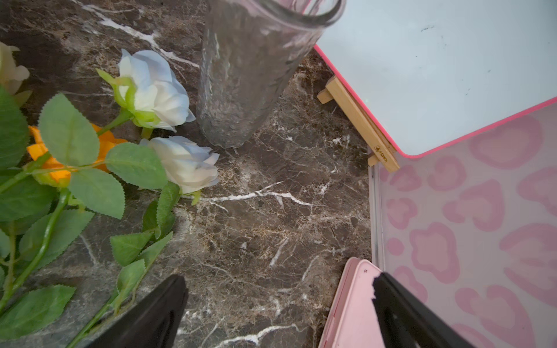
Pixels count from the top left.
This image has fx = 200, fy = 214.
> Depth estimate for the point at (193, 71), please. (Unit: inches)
~10.7 inches
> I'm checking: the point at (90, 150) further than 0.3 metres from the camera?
Nope
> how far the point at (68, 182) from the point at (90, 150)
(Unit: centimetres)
~3.9 centimetres
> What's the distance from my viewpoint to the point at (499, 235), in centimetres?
~27.7 centimetres
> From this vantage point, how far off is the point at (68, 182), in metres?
~0.174 metres
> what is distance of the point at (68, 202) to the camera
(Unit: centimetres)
~18.2 centimetres
